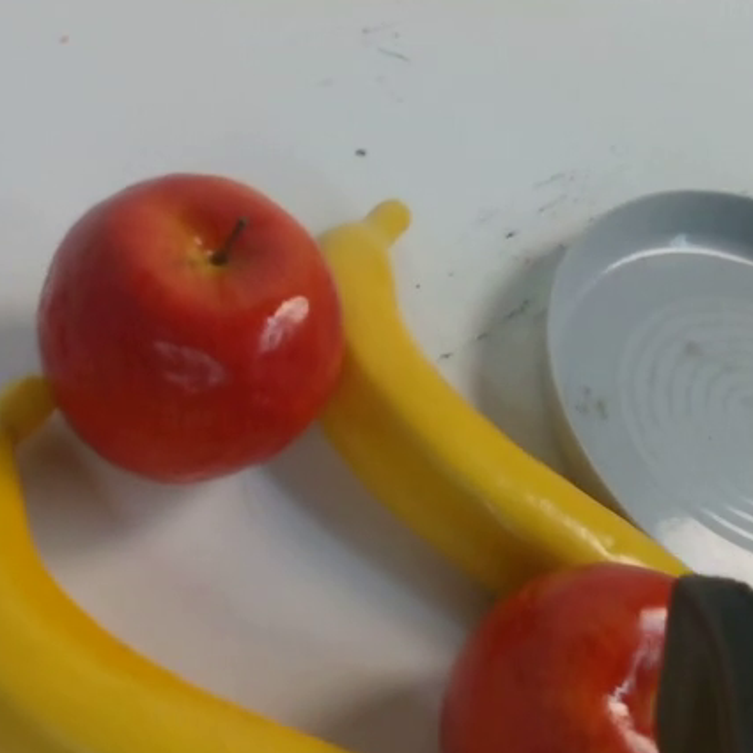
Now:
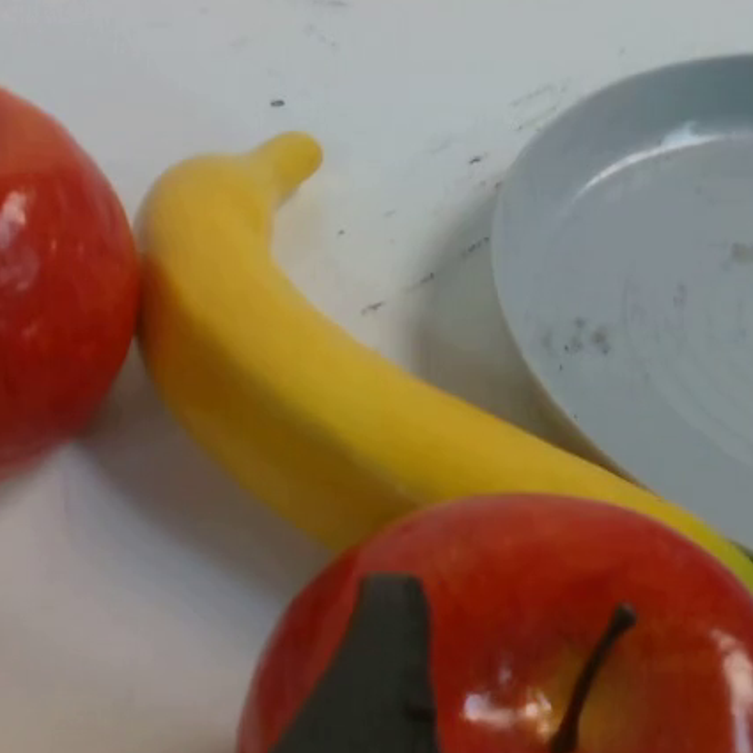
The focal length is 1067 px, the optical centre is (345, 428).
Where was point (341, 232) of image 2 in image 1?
[417, 285]
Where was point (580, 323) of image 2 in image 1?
[587, 390]
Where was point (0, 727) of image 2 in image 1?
[227, 655]
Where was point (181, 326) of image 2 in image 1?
[363, 387]
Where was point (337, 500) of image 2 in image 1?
[467, 528]
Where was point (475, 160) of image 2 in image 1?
[510, 235]
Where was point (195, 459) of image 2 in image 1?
[332, 466]
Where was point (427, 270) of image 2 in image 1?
[481, 328]
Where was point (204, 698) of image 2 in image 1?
[358, 646]
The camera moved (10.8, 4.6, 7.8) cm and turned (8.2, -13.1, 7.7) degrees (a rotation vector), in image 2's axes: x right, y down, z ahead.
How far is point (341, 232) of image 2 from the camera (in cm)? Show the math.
Same point in image 1: (417, 285)
Lens distortion: small
With the camera's turn undone = (417, 285) rotated by (-8.2, 13.1, -7.7) degrees = (658, 411)
Disparity in x = 658 − 341 = 317 px
Pixels from centre = 658 − 345 = 313 px
Depth = (focal length × move right − pixels from centre × move ahead) ÷ disparity = (1067 × 10.8 − 313 × 7.8) ÷ 317 = (11523.6 − 2441.4) ÷ 317 = 9082.2 ÷ 317 = 28.7 cm
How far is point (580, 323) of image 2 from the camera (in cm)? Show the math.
Same point in image 1: (587, 390)
Lens distortion: small
With the camera's turn undone = (587, 390) rotated by (-8.2, 13.1, -7.7) degrees = (866, 494)
Disparity in x = 866 − 580 = 286 px
Pixels from centre = 866 − 345 = 521 px
Depth = (focal length × move right − pixels from centre × move ahead) ÷ disparity = (1067 × 10.8 − 521 × 7.8) ÷ 286 = (11523.6 − 4063.8) ÷ 286 = 7459.8 ÷ 286 = 26.1 cm
